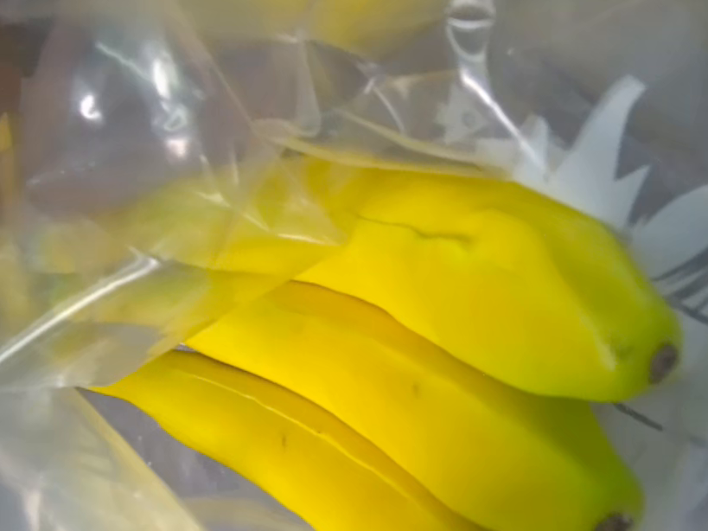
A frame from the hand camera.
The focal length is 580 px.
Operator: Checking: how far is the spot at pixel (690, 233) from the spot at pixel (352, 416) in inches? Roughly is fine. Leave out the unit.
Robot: 4
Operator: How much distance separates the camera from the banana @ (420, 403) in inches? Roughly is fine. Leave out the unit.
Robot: 5
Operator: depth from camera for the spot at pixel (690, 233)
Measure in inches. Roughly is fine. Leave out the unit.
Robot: 6
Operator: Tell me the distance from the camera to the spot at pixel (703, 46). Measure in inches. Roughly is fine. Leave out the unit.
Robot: 6
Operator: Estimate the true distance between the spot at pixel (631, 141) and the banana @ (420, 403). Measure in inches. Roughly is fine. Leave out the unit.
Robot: 4
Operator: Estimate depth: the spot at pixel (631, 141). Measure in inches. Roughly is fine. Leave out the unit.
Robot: 6
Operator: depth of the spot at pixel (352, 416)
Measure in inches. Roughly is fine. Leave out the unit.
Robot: 5
